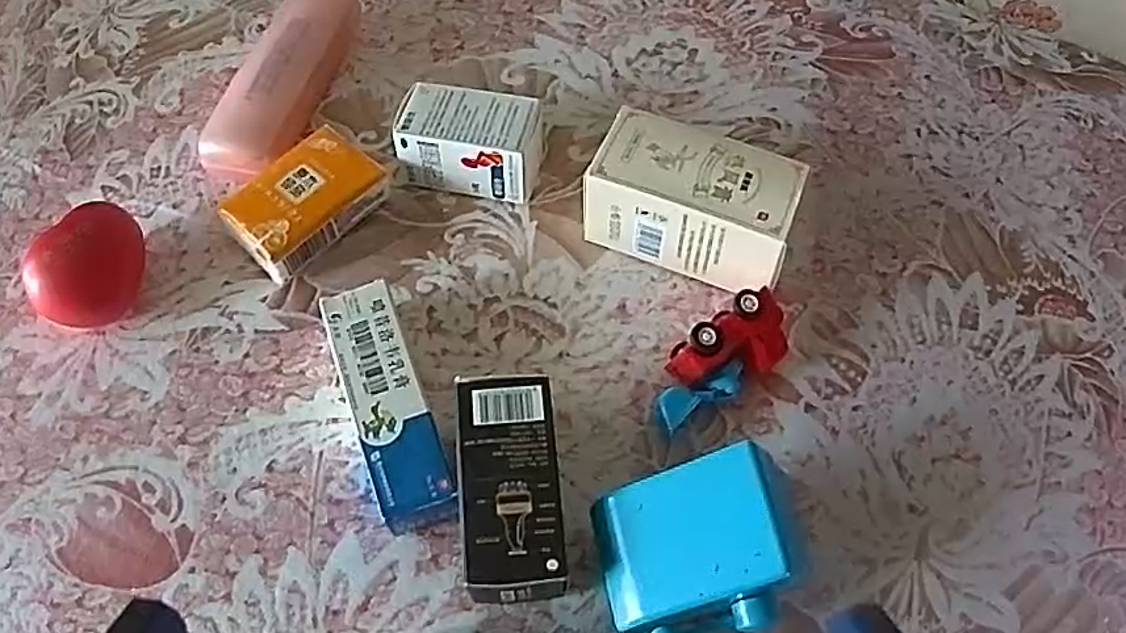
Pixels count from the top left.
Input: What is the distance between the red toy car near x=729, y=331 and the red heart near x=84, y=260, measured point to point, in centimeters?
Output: 30.6
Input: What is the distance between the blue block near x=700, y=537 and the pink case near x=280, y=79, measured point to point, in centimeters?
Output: 32.6
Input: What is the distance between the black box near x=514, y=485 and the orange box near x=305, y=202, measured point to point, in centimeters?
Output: 18.0
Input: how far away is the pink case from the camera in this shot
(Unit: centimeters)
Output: 41.6
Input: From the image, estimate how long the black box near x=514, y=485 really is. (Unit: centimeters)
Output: 8.9
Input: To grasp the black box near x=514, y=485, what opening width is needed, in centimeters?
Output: 3.8
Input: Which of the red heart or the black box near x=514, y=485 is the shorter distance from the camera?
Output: black box
